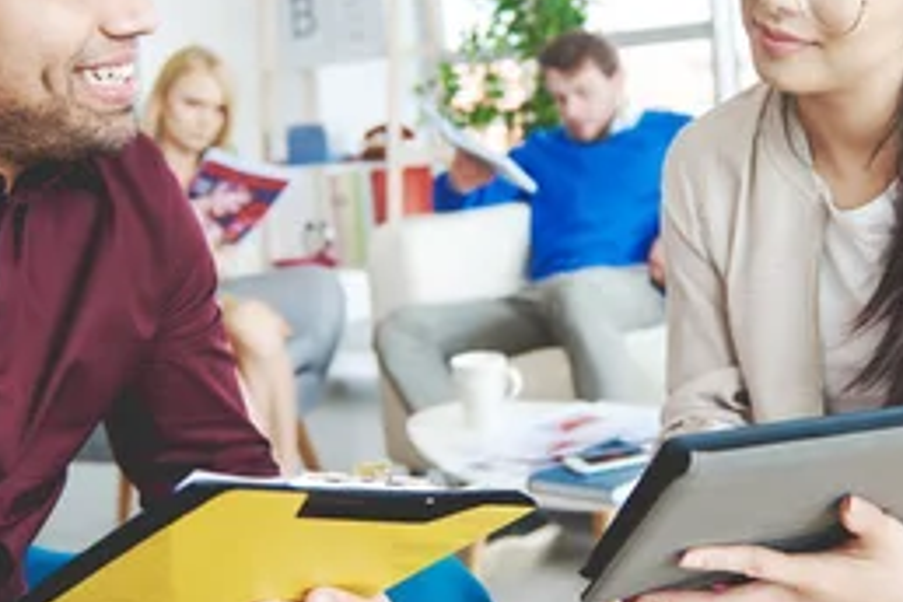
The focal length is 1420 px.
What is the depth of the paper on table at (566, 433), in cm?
241.4
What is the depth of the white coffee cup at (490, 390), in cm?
250.0
